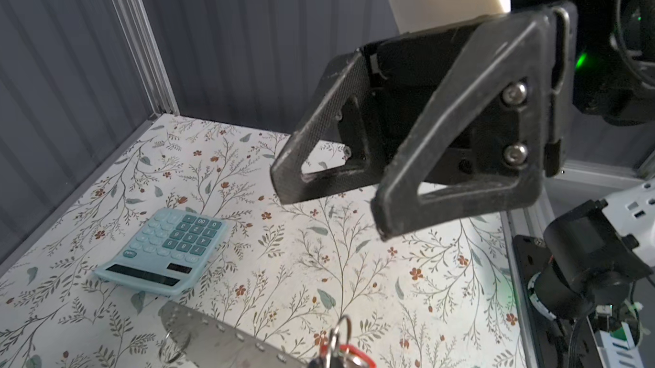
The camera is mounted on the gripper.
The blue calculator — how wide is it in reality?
14.4 cm.
